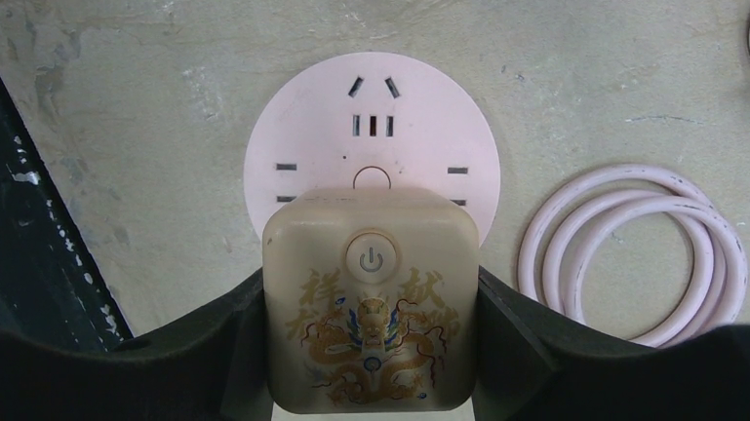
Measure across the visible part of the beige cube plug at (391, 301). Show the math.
Physical size ≈ 5.3 cm
Edge pixels: (266, 301), (474, 301)
Size in pixels = 474 - 266 = 208 px
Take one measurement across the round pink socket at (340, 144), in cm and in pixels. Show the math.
Physical size ≈ 9.5 cm
Edge pixels: (249, 142), (495, 150)
Size in pixels = sqrt((495 - 249)^2 + (150 - 142)^2) = 246 px
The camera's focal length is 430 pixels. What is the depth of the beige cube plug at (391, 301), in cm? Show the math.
Distance = focal length * physical size / size in pixels = 430 * 5.3 / 208 = 11.0 cm
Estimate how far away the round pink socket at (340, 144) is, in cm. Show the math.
Distance = focal length * physical size / size in pixels = 430 * 9.5 / 246 = 16.6 cm
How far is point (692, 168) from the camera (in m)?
0.194
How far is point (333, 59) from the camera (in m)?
0.157
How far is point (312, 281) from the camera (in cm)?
10.8
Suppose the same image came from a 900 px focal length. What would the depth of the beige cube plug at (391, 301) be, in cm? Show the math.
Distance = focal length * physical size / size in pixels = 900 * 5.3 / 208 = 22.9 cm
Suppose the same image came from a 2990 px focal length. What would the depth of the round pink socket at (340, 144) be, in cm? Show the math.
Distance = focal length * physical size / size in pixels = 2990 * 9.5 / 246 = 115.5 cm
